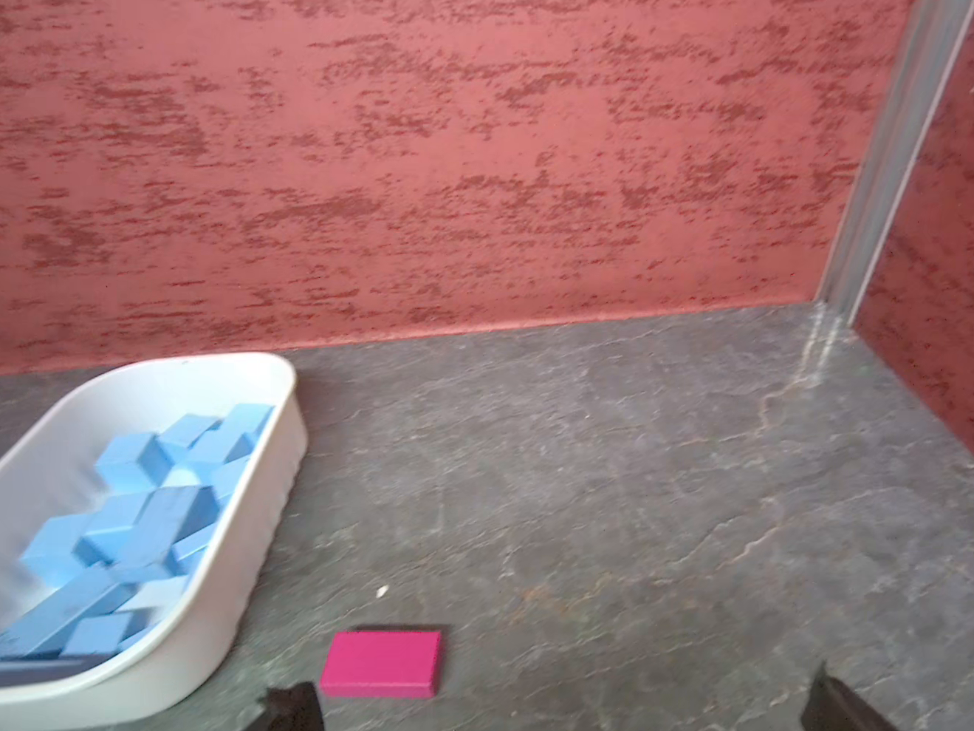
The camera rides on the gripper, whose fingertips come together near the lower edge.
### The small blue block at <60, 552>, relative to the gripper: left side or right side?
left

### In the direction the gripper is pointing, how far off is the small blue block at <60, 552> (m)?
about 0.178 m

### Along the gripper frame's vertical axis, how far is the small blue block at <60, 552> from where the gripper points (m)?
0.112 m down

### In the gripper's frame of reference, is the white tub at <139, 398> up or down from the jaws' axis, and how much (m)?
0.064 m down

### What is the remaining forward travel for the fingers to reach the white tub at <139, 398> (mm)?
about 293 mm

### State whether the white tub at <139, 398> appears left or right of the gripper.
left

